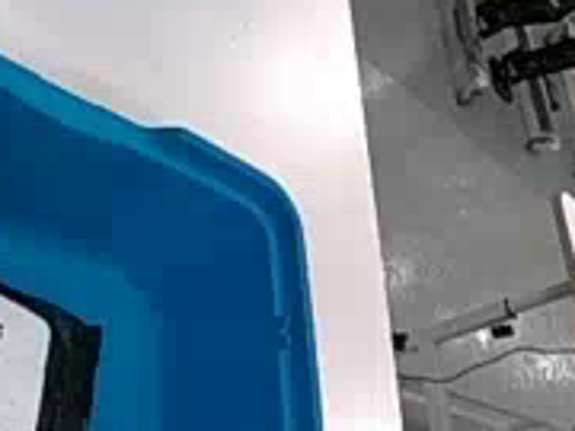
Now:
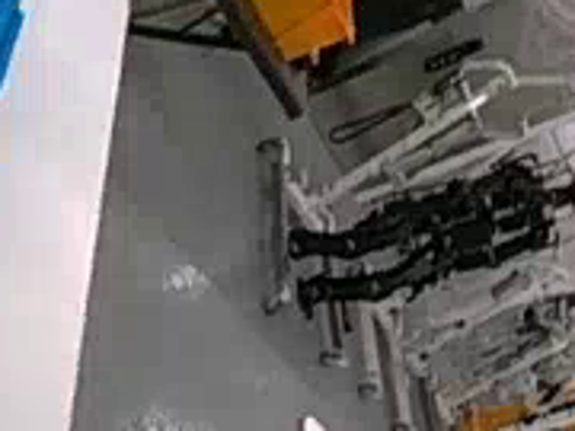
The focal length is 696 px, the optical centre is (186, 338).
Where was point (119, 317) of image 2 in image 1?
hidden
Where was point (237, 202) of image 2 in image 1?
out of view
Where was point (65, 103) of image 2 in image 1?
out of view
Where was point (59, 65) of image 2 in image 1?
out of view
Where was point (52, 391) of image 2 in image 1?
[355, 182]
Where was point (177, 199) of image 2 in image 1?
out of view
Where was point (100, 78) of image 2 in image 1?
out of view
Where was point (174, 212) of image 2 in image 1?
hidden
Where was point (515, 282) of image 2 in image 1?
out of view
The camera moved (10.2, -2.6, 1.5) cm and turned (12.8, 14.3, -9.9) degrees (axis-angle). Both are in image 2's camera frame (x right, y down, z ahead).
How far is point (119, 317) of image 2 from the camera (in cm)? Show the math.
Match in image 1: hidden, so can't triangulate
Depth by eye ≈ 214.2 cm
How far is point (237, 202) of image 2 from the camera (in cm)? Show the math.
Match in image 1: out of view, so can't triangulate
Depth by eye ≈ 321.5 cm
